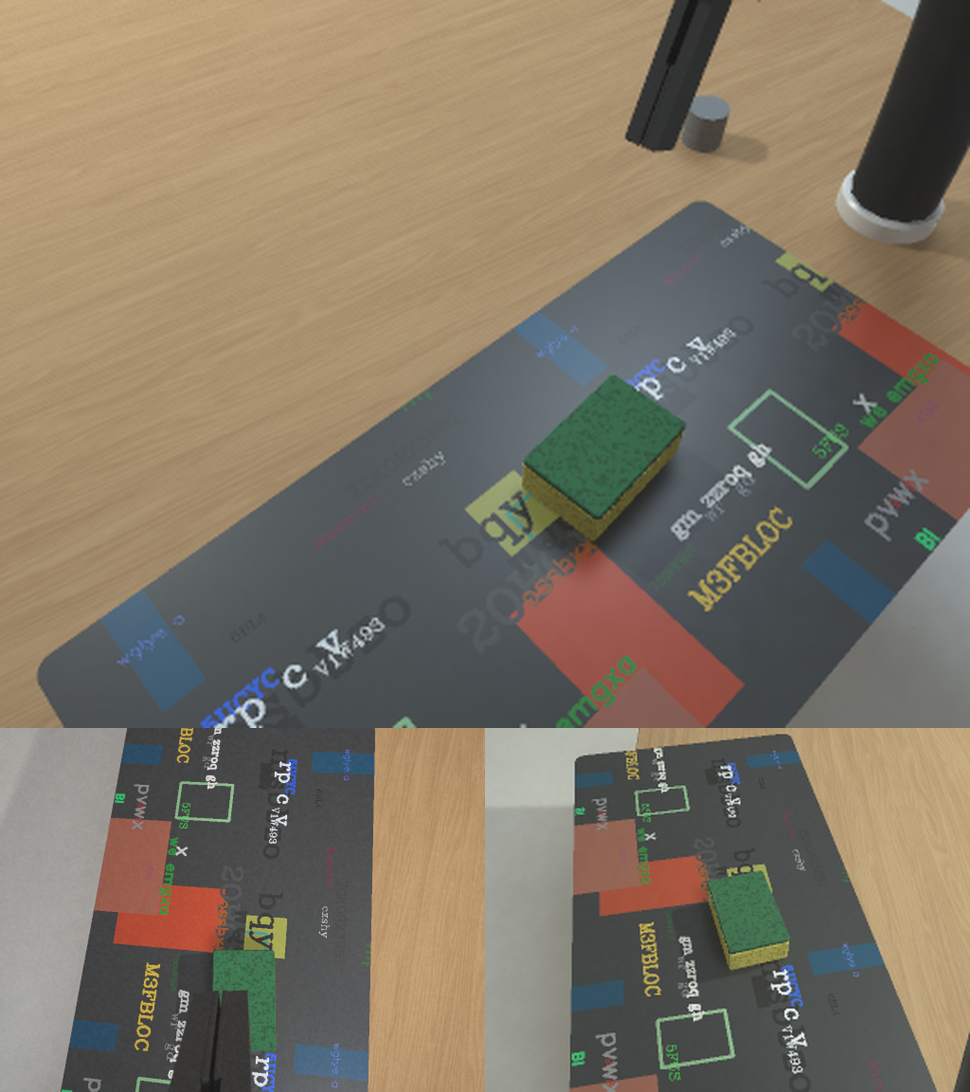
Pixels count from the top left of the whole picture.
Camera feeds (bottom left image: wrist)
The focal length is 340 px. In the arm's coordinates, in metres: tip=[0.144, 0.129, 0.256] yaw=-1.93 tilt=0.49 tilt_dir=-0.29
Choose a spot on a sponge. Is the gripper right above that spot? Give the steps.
Sponge: pixel (259, 986)
Spot straight below the gripper: (252, 992)
Offset right in the picture ≈ 0.008 m
Offset up in the picture ≈ 0.006 m
Picture right, in the arm's axes = (cos(yaw), sin(yaw)) = (cos(-1.93), sin(-1.93)) = (-0.352, -0.936)
Picture up, in the arm's axes = (-sin(yaw), cos(yaw)) = (0.936, -0.352)
Move = offset right × picture right + offset up × picture up = 0.008 × (-0.352, -0.936) + 0.006 × (0.936, -0.352) = (0.003, -0.010) m
New position = tip + move = (0.144, 0.129) + (0.003, -0.010) = (0.147, 0.119) m
Length of the move = √(0.003² + (-0.010)²) = 0.010 m
Lined up (within 0.02 m)? 0.010 < 0.02, so yes
